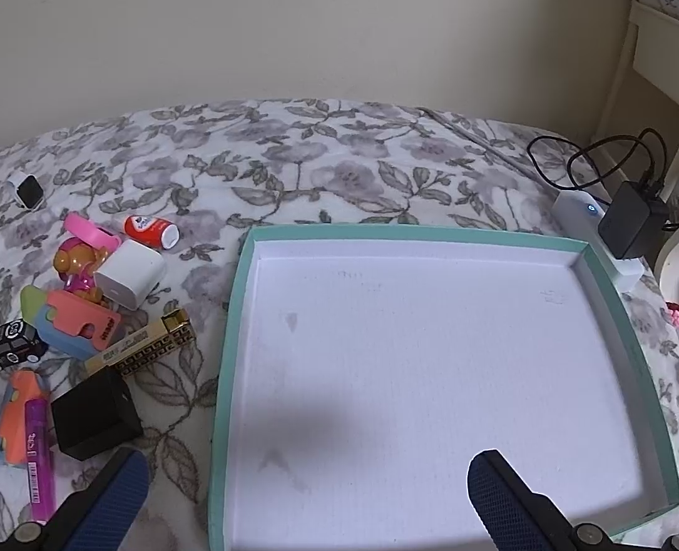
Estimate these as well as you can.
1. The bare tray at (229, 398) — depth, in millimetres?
198 mm
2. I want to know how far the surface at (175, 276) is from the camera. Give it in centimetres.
29.0 cm
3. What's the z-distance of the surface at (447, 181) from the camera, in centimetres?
37.9 cm
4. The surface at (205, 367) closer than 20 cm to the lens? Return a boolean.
false
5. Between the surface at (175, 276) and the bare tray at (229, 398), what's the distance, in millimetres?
134 mm
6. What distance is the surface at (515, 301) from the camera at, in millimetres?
281 mm
